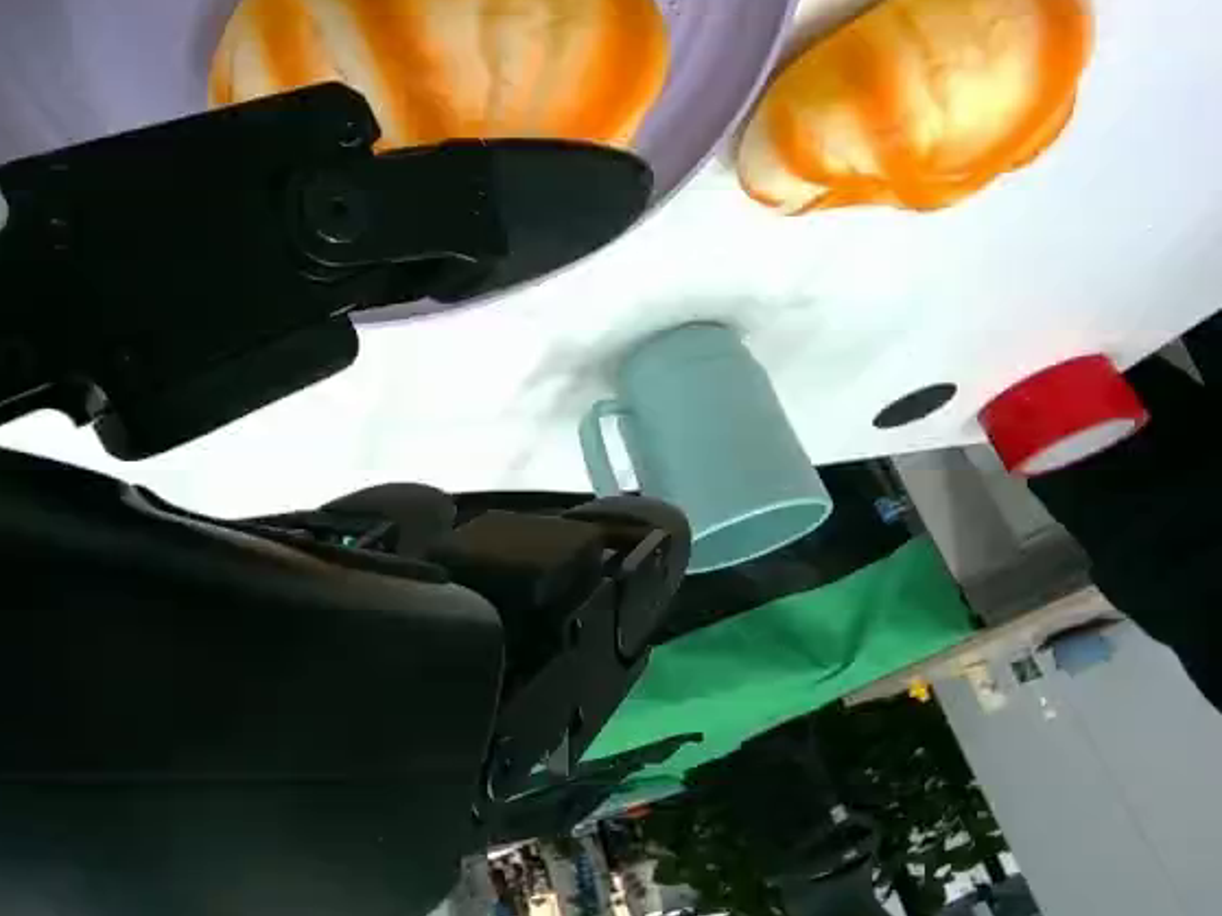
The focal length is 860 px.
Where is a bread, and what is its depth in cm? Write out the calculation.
Pixel: (501, 22)
Edges: (228, 26), (663, 26)
Apparent span = 663 − 228 = 435 px
Actual span ≈ 9.4 cm
Distance = focal length × actual span / apparent span = 860 × 9.4 / 435 = 18.6 cm
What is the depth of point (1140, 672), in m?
1.984
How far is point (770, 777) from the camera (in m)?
2.145
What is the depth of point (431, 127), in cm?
18.0
